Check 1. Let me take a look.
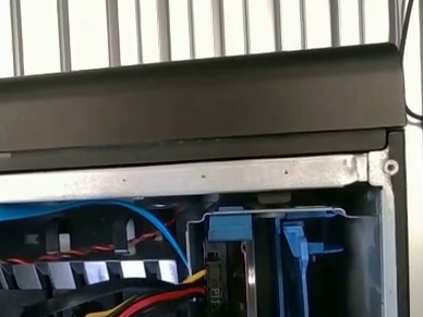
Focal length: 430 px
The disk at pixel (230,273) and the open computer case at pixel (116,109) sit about 76 millimetres from each other.
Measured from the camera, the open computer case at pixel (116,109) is 152 millimetres away.
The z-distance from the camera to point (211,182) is 149 millimetres.
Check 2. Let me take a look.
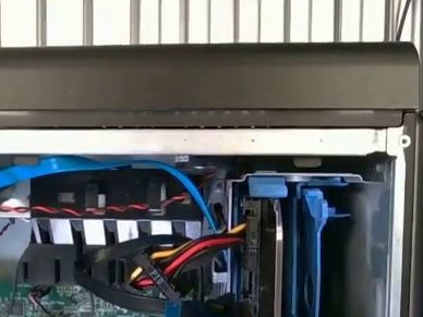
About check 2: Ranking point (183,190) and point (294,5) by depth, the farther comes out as point (294,5).
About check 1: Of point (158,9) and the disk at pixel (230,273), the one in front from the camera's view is the disk at pixel (230,273).
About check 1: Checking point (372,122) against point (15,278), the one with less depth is point (372,122).
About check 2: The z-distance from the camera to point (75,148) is 183 millimetres.
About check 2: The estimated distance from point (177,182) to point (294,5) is 203 millimetres.
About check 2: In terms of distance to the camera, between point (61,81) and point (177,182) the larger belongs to point (177,182).
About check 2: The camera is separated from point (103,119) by 183 millimetres.
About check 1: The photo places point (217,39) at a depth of 333 millimetres.
